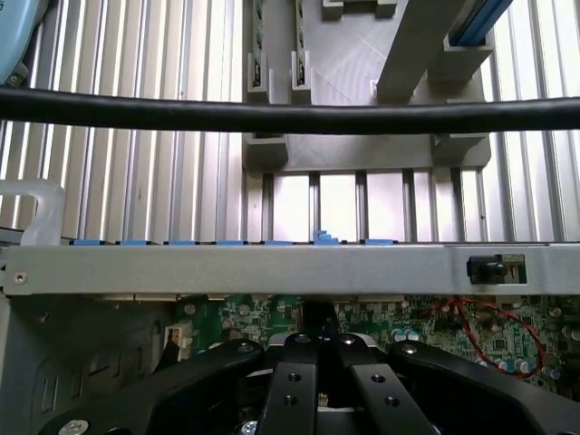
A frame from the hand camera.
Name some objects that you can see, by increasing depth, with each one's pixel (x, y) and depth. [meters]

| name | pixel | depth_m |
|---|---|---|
| green circuit board | [555, 320] | 0.258 |
| red wire | [459, 303] | 0.258 |
| blue plastic part | [474, 34] | 0.261 |
| metal server chassis | [157, 187] | 0.305 |

